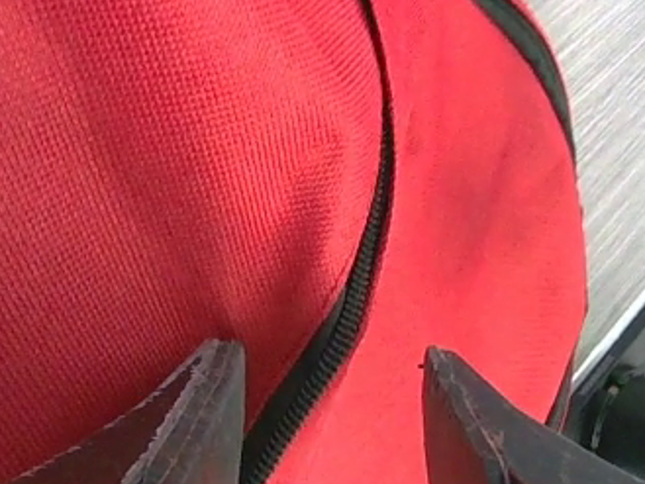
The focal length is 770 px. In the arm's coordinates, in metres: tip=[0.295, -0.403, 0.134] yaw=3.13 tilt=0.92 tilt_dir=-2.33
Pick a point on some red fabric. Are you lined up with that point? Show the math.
Red fabric: pixel (53, 69)
Going straight down, the gripper lands at: (274, 329)
Gap right in the picture ≈ -0.041 m
Gap up in the picture ≈ 0.054 m
Picture right, in the arm's axes = (cos(yaw), sin(yaw)) = (cos(3.13), sin(3.13)) = (-1.000, 0.012)
Picture up, in the arm's axes = (-sin(yaw), cos(yaw)) = (-0.012, -1.000)
Move = gap right × picture right + gap up × picture up = -0.041 × (-1.000, 0.012) + 0.054 × (-0.012, -1.000) = (0.040, -0.054) m
Goal = tip + move = (0.295, -0.403) + (0.040, -0.054) = (0.335, -0.457) m
Length of the move = √(0.040² + (-0.054)²) = 0.067 m
Lined up (within 0.02 m)? 0.067 ≥ 0.02, so no
